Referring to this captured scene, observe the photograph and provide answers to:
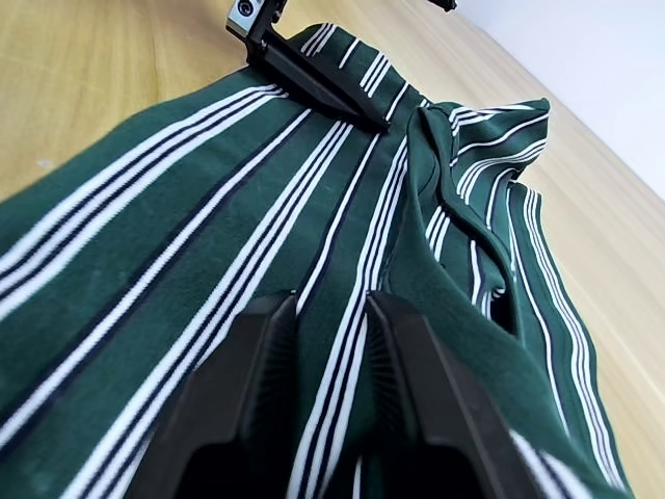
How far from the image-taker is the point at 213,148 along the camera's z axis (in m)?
0.122

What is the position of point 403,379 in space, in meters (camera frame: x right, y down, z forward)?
(0.014, 0.022, 0.062)

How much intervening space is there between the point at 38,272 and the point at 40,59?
0.104m

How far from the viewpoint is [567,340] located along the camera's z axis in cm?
15.8

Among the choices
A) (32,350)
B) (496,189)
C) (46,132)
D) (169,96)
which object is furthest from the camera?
(496,189)

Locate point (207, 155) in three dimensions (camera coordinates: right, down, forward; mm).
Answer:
(-47, -42, 118)

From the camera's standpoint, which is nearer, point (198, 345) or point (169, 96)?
point (198, 345)

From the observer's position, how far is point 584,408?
0.137 m

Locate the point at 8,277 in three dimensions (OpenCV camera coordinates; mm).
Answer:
(-73, 2, 70)

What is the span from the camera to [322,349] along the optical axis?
10.0cm

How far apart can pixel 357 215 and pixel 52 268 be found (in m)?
0.103

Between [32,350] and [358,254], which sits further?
[358,254]

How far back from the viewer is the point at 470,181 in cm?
20.5

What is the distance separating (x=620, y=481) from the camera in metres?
0.122

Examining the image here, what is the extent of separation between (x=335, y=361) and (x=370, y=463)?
0.029 m

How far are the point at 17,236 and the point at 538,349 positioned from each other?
0.614 ft

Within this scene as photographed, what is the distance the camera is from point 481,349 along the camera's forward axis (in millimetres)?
105

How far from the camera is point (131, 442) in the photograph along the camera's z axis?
0.216 ft

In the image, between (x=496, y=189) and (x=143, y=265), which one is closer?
(x=143, y=265)

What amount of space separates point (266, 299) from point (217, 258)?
2.1cm

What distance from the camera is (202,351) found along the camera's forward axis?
0.083m

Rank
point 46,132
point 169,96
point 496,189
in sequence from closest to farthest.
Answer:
point 46,132 → point 169,96 → point 496,189

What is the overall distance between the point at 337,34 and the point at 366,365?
0.643ft
